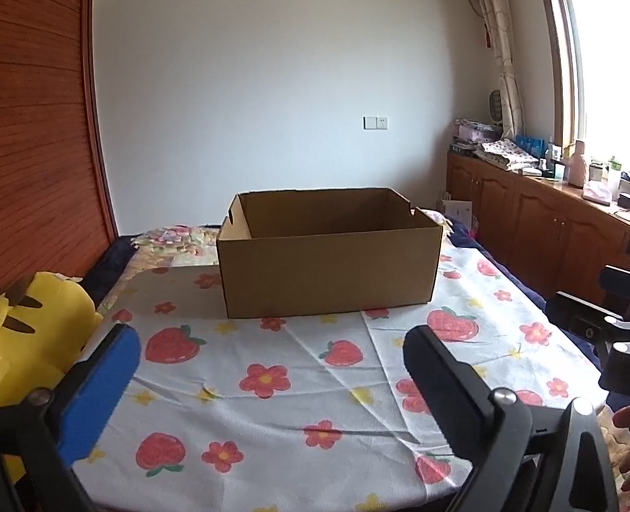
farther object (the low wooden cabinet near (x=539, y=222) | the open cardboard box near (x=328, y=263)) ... The low wooden cabinet.
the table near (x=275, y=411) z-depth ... 1 ft.
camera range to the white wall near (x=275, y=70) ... 6 ft.
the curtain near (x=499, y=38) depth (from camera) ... 5 ft.
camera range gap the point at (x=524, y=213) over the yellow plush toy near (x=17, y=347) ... 4 ft.
